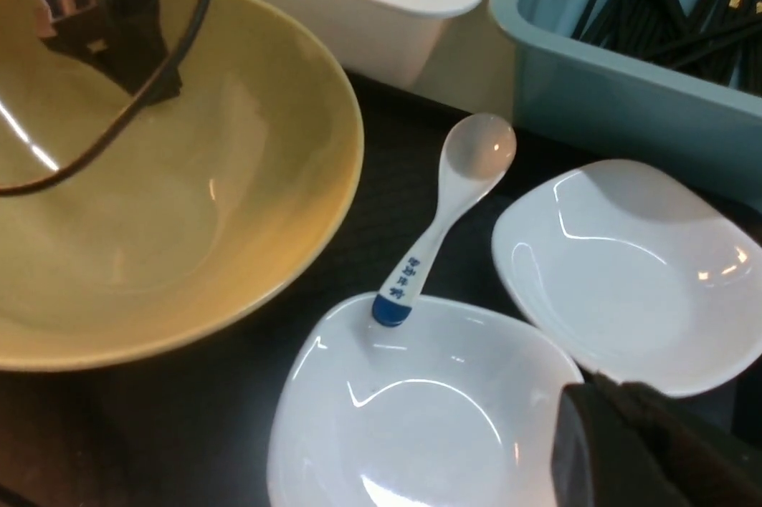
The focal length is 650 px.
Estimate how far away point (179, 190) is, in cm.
36.0
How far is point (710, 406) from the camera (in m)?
0.308
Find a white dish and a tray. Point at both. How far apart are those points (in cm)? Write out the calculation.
White dish: pixel (639, 276), depth ≈ 34.6 cm
Tray: pixel (138, 434), depth ≈ 28.8 cm
Difference across the image ≈ 25.4 cm
Depth difference = 34.6 - 28.8 = 5.8 cm
Straight-line distance = √(difference across the image² + depth difference²) = √(25.4² + 5.8²) = 26.1 cm
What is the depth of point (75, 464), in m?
0.279
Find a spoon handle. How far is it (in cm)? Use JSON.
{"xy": [403, 286], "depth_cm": 29.8}
